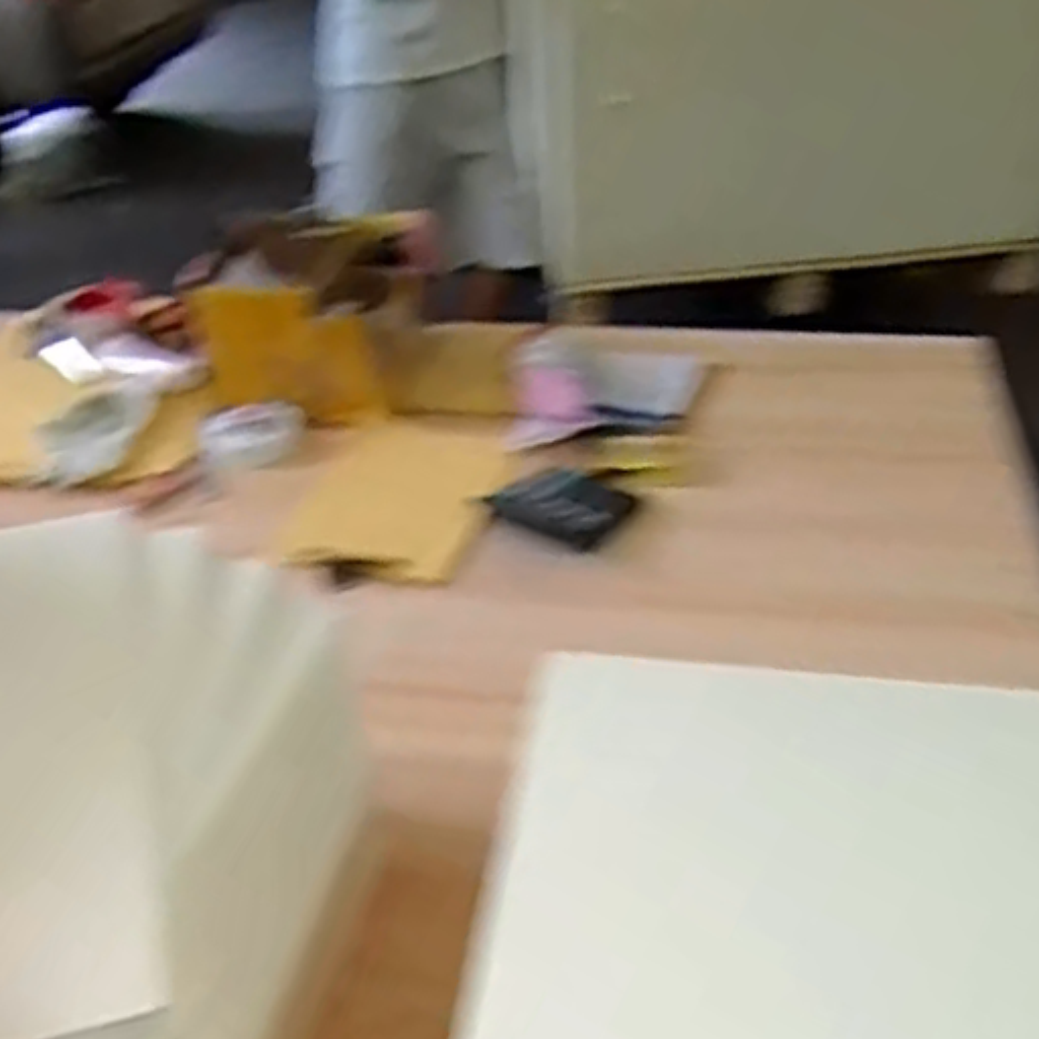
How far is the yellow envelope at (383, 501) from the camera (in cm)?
121.6
